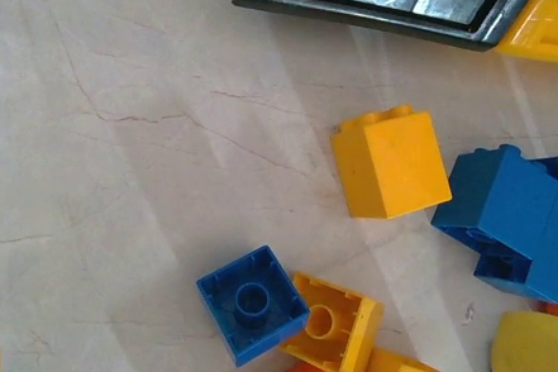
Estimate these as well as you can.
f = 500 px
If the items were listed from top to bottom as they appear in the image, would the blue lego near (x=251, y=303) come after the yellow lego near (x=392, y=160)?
yes
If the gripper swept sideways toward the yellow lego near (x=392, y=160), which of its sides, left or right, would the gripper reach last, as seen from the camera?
right
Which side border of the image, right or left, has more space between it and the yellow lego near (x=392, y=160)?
left
